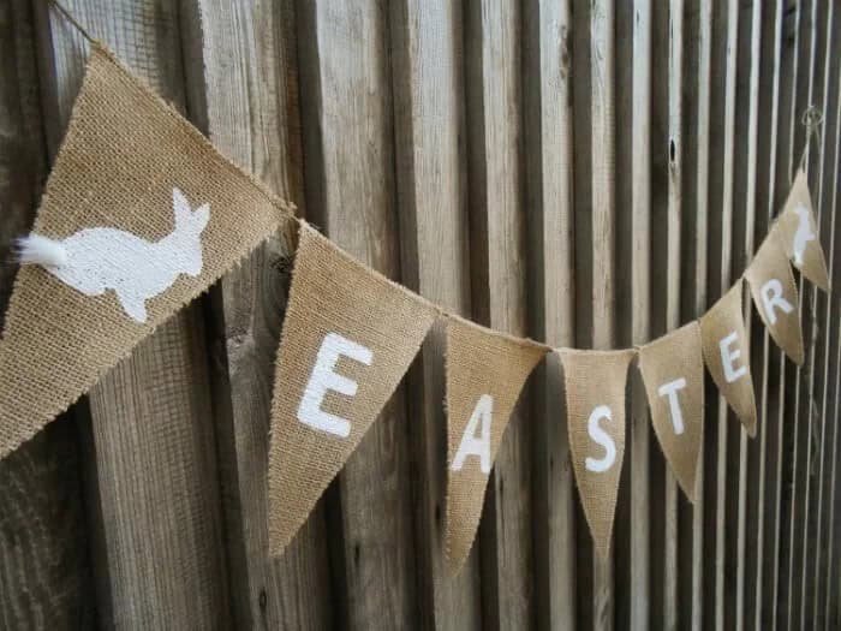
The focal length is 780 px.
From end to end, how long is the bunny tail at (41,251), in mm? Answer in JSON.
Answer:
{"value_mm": 25}
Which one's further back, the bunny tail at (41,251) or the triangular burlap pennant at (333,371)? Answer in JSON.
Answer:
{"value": "triangular burlap pennant"}
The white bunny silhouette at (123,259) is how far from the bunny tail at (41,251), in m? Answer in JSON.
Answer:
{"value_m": 0.041}
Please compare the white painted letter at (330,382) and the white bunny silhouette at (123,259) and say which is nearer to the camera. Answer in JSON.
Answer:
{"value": "white bunny silhouette"}
